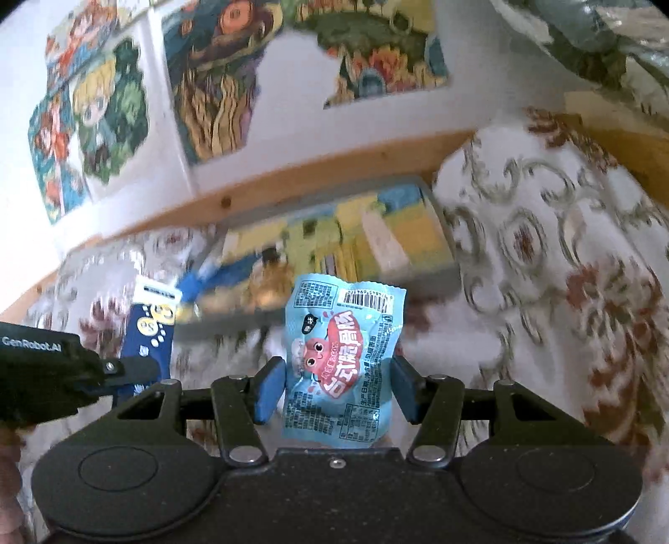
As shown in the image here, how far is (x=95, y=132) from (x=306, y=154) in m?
0.530

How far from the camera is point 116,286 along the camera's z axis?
15.72 inches

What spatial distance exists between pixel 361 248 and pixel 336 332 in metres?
0.246

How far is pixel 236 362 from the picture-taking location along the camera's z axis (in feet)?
1.036

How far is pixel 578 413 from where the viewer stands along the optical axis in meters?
0.160

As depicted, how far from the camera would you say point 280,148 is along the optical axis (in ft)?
1.752

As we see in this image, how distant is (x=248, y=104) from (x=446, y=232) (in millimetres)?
437

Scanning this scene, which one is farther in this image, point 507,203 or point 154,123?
point 154,123

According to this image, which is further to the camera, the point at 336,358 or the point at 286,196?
the point at 286,196

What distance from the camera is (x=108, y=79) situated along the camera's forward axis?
1.455ft

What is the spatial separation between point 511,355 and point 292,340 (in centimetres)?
17.0

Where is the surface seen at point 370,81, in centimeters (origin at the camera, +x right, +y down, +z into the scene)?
(5.8, -36.9, 46.7)

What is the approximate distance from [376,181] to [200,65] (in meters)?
0.422

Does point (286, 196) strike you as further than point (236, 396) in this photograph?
Yes

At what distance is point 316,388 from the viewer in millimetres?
135

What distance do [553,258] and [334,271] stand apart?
0.744 feet

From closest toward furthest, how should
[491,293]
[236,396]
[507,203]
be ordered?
[236,396] < [491,293] < [507,203]

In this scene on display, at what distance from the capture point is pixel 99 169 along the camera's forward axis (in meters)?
0.546

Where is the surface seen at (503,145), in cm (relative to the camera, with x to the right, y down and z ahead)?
(20.3, -17.6, 31.6)

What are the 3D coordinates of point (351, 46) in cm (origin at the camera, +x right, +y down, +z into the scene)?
(2.5, -43.1, 43.5)

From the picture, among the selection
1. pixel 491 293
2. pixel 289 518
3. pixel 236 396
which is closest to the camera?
pixel 289 518

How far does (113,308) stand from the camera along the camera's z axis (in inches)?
15.05

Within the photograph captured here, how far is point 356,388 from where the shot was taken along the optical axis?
13.3 centimetres
